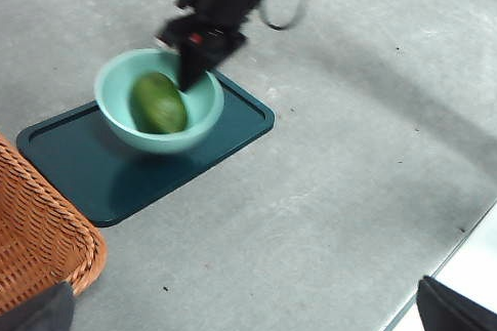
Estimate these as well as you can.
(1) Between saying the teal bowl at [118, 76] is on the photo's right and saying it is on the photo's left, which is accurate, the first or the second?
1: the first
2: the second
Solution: 2
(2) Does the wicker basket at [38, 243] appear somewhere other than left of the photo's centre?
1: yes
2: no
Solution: 2
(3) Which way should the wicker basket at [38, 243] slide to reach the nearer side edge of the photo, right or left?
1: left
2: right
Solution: 1
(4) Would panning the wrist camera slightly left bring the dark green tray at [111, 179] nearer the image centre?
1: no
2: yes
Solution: 2
